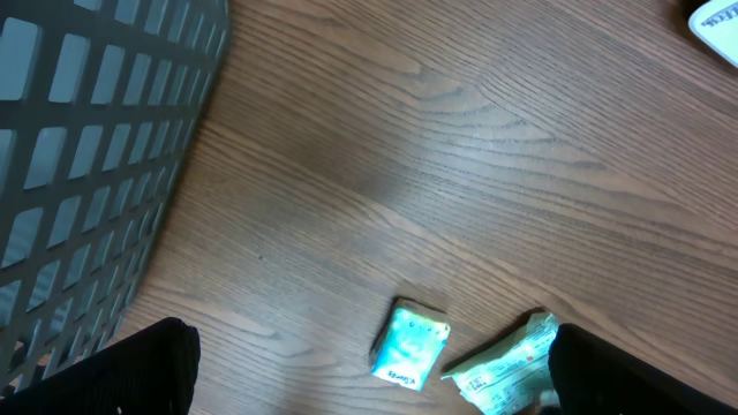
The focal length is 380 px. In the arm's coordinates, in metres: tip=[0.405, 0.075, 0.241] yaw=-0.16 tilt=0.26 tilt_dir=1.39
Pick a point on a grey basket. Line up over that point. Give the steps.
Grey basket: at (111, 61)
Going straight down, the gripper lands at: (369, 192)
Gap right in the picture ≈ -0.111 m
Gap up in the picture ≈ 0.081 m
Picture right, in the arm's axes = (cos(yaw), sin(yaw)) = (cos(-0.16), sin(-0.16)) = (0.987, -0.159)
Picture up, in the arm's axes = (-sin(yaw), cos(yaw)) = (0.159, 0.987)
Move = gap right · picture right + gap up · picture up = -0.111 · (0.987, -0.159) + 0.081 · (0.159, 0.987) = (-0.097, 0.098) m
Target = tip + move = (0.405, 0.075) + (-0.097, 0.098) = (0.308, 0.173) m
Distance to move = √((-0.097)² + 0.098²) = 0.138 m
Lined up before moving (within 0.02 m)? 0.138 ≥ 0.02, so no
